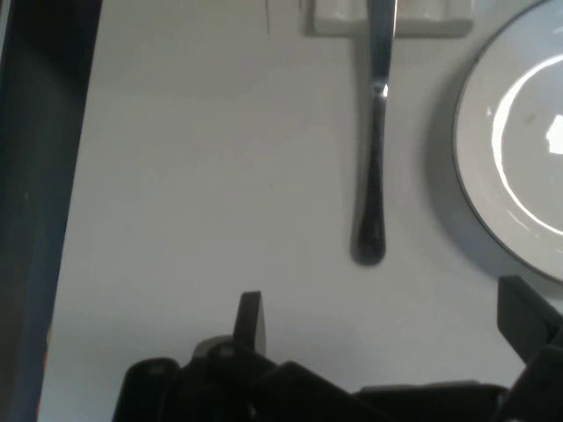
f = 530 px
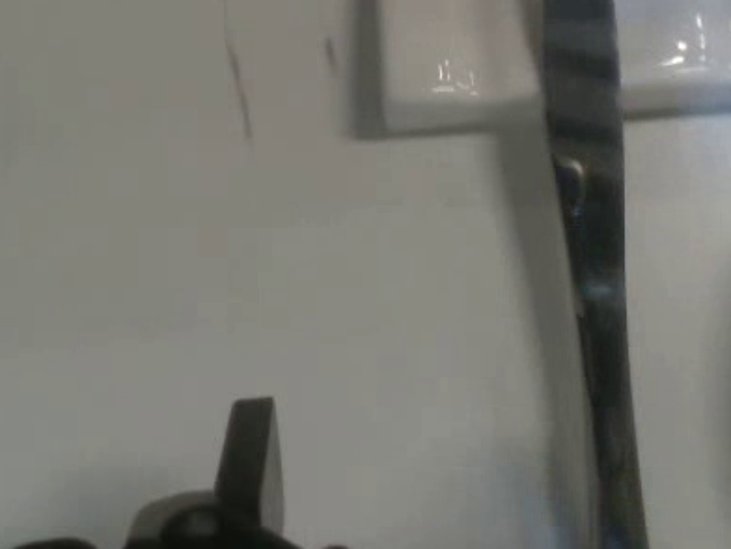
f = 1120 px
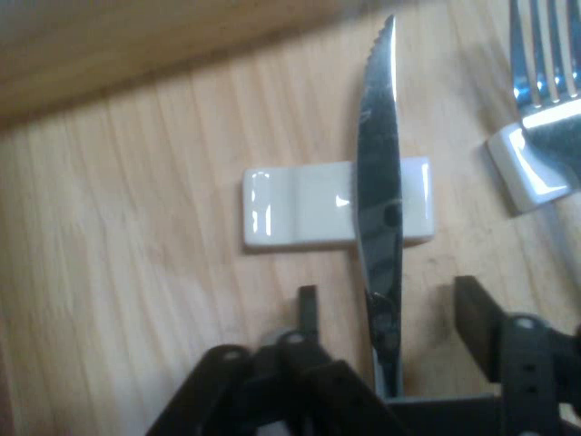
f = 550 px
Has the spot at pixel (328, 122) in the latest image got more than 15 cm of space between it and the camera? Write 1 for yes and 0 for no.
1
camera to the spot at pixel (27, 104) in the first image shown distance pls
40 cm
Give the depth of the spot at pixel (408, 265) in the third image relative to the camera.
22 cm
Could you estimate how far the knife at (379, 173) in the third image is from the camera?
21 cm
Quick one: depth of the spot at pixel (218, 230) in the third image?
24 cm
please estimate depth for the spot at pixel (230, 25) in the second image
28 cm
